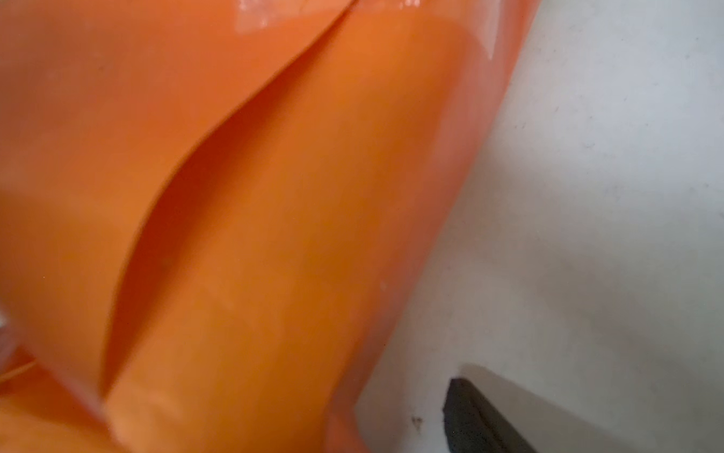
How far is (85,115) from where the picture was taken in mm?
62

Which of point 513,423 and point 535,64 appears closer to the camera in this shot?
point 513,423

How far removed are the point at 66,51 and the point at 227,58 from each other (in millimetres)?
43

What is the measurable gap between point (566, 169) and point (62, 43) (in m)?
0.153

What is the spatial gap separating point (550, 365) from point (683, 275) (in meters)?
0.045

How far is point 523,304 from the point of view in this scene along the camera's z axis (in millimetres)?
115

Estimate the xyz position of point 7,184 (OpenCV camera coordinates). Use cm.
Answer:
(-6.3, -0.7, 5.6)

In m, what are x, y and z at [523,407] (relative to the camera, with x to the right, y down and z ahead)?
(0.041, 0.043, 0.104)

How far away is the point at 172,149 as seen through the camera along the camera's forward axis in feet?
0.188

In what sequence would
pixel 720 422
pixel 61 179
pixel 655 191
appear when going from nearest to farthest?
pixel 61 179, pixel 720 422, pixel 655 191

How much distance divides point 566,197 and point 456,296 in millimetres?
49

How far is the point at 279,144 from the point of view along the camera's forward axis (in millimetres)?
59

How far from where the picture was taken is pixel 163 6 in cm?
7.6

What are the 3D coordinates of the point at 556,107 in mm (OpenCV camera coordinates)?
(73, -43, 144)

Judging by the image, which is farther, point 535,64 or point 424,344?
point 535,64

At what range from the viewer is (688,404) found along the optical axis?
0.334 feet

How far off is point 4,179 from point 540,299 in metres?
0.133

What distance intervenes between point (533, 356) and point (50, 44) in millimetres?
145

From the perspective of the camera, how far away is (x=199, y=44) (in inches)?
2.70

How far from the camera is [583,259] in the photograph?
0.119m

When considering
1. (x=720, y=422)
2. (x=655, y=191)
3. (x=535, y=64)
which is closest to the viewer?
(x=720, y=422)

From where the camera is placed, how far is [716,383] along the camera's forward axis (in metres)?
0.103

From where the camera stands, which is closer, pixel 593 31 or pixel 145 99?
pixel 145 99
